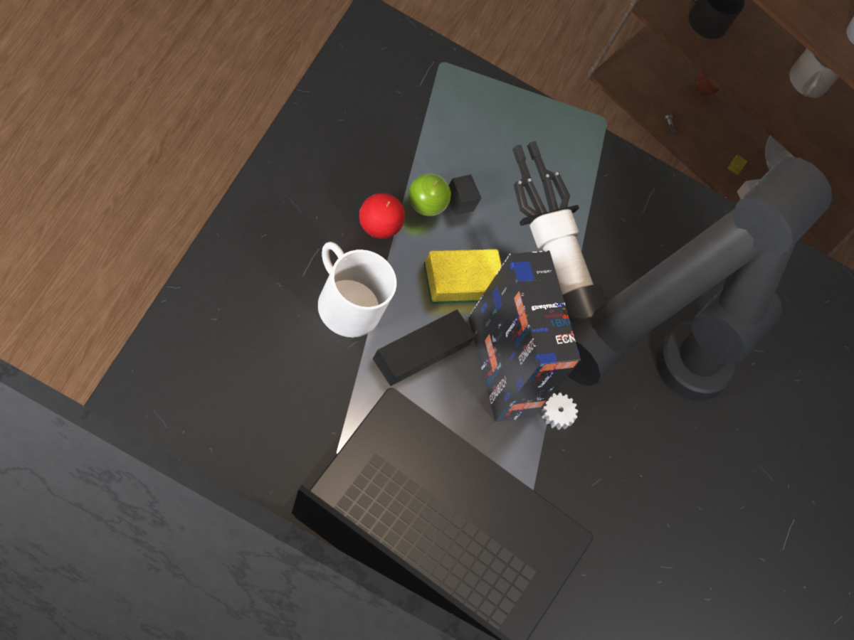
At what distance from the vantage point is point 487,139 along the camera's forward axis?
102.87 inches

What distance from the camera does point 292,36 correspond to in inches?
147.27

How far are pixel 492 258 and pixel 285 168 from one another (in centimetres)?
32.0

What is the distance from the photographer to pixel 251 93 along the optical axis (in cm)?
365.2

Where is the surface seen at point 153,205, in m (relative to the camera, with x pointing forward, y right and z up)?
(3.477, -0.540, 0.225)

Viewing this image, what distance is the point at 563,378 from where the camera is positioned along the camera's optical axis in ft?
7.591

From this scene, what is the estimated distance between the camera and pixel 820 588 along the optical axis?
2.433 m

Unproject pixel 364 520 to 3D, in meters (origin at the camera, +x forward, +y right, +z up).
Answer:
(2.284, -0.082, -0.261)

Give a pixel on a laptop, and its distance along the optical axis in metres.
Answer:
(443,520), 2.314 metres

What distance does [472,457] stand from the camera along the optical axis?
2.366 meters

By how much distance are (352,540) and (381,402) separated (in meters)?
0.287

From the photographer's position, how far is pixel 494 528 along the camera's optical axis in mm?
2329

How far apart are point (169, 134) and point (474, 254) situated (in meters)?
1.261

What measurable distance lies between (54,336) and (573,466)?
1.275 m

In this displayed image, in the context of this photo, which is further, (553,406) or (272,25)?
(272,25)

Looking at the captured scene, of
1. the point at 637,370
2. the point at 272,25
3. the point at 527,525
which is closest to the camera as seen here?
the point at 527,525

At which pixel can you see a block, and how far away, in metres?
[464,195], 2.512 metres

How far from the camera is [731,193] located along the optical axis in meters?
3.853

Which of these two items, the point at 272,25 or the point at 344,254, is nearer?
the point at 344,254
